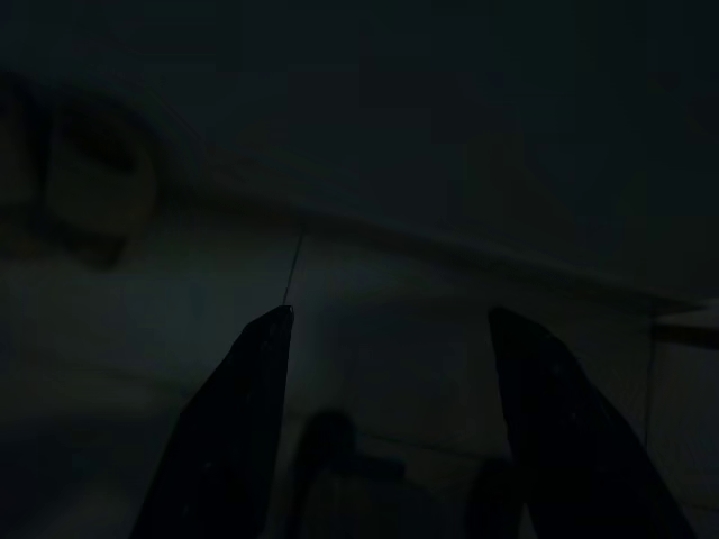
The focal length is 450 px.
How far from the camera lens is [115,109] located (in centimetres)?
40.9

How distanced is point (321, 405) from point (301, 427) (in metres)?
0.037

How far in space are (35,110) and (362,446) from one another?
526mm

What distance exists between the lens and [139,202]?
1.557 ft

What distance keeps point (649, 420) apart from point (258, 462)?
0.737 meters

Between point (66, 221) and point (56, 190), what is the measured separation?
0.125 ft

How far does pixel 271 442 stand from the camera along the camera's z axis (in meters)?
0.092

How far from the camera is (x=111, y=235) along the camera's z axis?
49.2 centimetres

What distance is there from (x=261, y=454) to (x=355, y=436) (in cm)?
54.1

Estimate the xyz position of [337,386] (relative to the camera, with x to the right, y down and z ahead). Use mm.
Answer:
(-32, 153, 603)

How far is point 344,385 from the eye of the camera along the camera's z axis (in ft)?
1.984

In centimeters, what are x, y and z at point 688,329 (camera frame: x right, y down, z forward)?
(48.0, 8.3, 65.6)

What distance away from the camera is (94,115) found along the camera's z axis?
0.421 metres

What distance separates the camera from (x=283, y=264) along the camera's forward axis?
24.53 inches

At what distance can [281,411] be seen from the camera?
0.330 ft

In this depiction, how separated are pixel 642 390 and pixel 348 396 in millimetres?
431

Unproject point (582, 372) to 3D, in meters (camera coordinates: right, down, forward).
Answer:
(0.040, 0.018, 0.082)

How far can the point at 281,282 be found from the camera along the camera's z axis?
0.619 m
